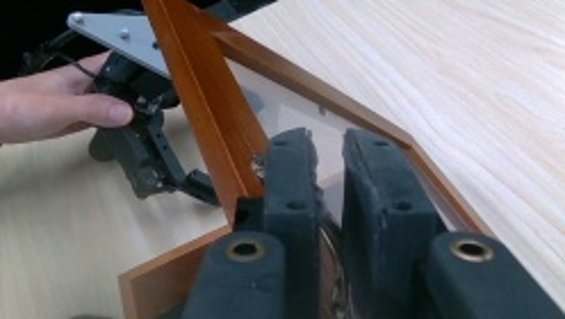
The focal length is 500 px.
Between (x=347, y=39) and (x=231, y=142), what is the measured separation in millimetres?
380

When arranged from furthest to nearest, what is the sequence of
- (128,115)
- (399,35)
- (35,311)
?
(399,35), (35,311), (128,115)

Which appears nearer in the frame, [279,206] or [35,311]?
[279,206]

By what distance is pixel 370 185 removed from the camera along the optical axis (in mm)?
86

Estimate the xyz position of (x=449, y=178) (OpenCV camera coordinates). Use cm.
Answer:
(12.2, 1.4, 36.0)

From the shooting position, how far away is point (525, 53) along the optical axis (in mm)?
421

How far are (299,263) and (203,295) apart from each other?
2.2 cm

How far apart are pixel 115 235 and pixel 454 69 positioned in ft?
1.037

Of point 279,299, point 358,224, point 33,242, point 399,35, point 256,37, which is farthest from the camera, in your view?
point 256,37

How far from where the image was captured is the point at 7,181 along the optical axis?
45.6 centimetres

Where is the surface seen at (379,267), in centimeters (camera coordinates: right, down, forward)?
(1.6, 1.7, 8.0)

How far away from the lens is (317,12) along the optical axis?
1.704 ft

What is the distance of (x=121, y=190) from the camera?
0.422 metres

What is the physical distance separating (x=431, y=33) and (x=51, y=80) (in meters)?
0.333

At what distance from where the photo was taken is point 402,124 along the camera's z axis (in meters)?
0.402

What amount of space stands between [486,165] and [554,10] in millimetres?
194

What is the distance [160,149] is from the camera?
0.354 m

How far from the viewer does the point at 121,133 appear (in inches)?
13.51

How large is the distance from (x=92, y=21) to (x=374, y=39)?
0.273 meters

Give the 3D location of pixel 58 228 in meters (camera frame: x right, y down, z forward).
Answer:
(-0.184, 0.057, 0.408)

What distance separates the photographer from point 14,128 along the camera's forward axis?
1.167 ft

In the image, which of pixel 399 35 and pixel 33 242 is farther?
pixel 399 35

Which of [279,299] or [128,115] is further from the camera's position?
[128,115]
